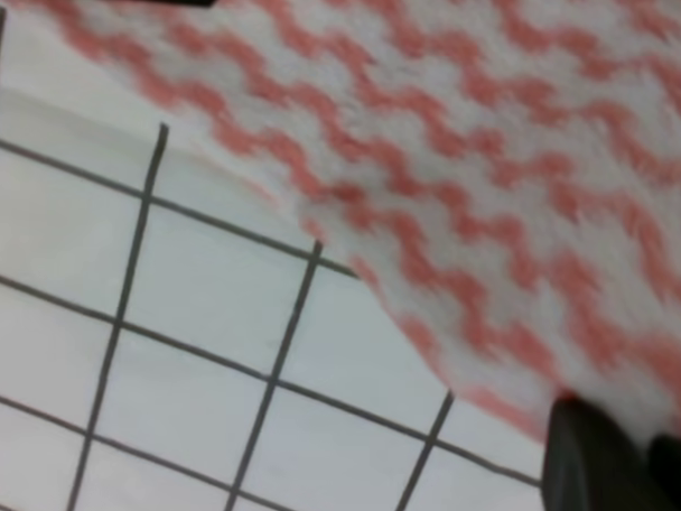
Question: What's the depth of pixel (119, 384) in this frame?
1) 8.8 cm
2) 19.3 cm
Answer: 2

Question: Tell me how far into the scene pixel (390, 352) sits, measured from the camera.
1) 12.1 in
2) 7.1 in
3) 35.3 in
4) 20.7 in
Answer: 2

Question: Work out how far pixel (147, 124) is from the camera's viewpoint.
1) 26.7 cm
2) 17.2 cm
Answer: 2

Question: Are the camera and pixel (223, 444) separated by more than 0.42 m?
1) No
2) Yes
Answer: 1

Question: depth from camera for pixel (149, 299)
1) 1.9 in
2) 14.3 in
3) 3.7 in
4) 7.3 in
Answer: 4

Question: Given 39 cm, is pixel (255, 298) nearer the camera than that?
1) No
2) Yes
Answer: 2

